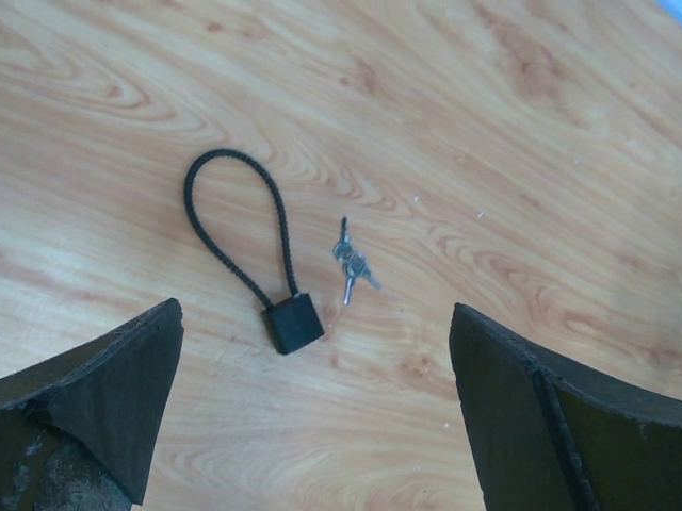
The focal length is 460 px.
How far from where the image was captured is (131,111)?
0.275 metres

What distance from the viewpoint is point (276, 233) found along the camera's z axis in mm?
315

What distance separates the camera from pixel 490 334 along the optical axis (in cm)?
11.7

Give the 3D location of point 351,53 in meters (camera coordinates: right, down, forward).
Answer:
(0.007, -0.148, 0.339)

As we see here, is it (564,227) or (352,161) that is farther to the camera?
(564,227)

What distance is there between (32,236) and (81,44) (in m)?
0.117

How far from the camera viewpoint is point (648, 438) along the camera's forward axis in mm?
62

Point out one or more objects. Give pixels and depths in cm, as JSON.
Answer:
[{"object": "keys", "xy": [351, 261], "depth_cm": 33.7}]

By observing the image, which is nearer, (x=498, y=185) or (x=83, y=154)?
(x=83, y=154)

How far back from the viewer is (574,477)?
0.079m

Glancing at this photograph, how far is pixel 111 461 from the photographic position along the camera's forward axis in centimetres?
9.6

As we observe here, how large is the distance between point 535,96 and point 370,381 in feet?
0.948

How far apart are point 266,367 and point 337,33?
0.799 feet

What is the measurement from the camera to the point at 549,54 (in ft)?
1.392

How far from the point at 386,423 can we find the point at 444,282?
11.9cm

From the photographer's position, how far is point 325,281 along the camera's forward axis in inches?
13.00

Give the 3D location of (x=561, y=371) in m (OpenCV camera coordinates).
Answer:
(0.044, 0.023, 0.095)

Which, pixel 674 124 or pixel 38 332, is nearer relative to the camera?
pixel 38 332
